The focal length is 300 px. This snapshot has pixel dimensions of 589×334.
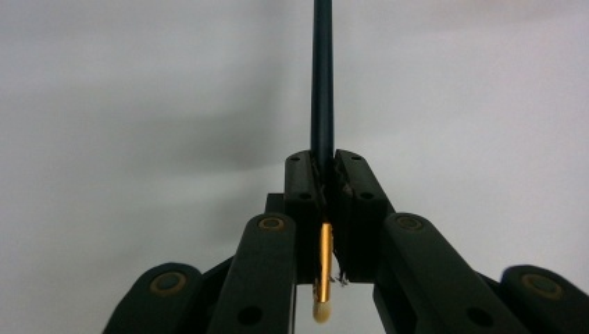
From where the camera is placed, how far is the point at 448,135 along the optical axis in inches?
6.41

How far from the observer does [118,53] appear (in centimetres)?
12.9

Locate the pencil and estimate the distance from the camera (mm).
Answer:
[322, 84], 89 mm

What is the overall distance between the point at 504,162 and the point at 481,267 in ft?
0.205

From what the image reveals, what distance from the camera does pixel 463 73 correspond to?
0.532ft

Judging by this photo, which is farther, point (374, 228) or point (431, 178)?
point (431, 178)

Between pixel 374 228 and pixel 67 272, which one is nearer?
pixel 374 228

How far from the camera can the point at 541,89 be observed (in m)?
0.173

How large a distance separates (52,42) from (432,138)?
182 mm

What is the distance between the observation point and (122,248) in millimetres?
135

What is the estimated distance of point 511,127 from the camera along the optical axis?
0.171 metres

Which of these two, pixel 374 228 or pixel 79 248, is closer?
pixel 374 228

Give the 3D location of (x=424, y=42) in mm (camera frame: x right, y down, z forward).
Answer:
(68, -65, 156)

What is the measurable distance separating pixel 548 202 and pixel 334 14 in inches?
6.57

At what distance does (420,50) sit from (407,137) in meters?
0.045

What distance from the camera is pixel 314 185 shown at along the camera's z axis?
0.261 ft

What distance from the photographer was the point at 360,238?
0.076 metres

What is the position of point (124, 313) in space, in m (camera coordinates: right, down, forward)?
(-0.028, 0.024, 0.050)
